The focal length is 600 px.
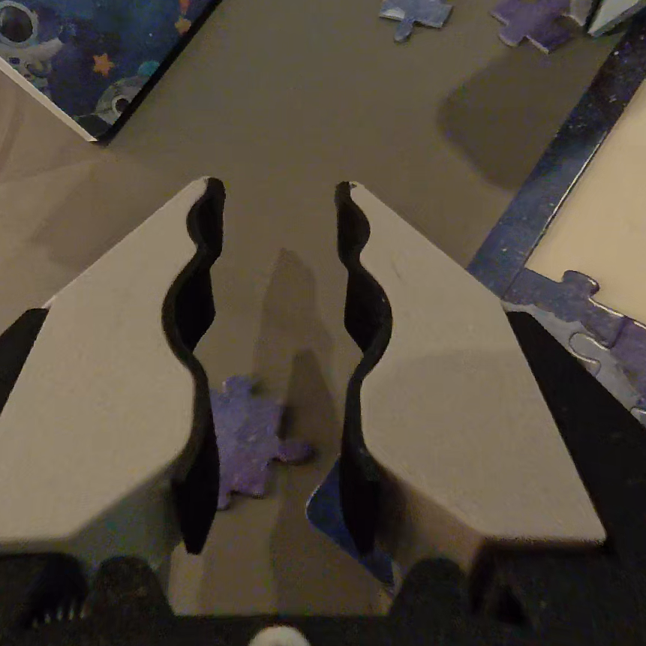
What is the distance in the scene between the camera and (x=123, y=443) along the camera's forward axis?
0.075 meters

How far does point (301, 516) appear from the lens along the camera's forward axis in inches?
6.83

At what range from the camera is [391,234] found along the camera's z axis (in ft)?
0.374

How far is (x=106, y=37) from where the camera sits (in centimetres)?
22.1

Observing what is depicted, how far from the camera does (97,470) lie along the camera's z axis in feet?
0.234
